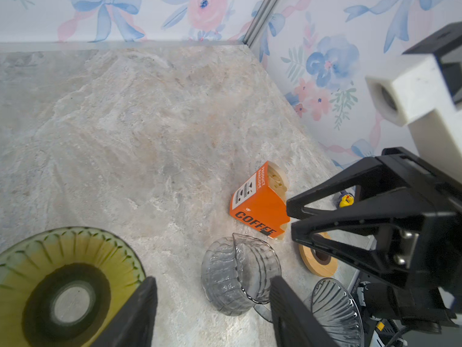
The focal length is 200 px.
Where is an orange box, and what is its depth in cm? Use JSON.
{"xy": [258, 200], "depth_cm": 35.1}
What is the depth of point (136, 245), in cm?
31.4
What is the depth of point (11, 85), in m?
0.334
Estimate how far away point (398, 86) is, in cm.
10.9
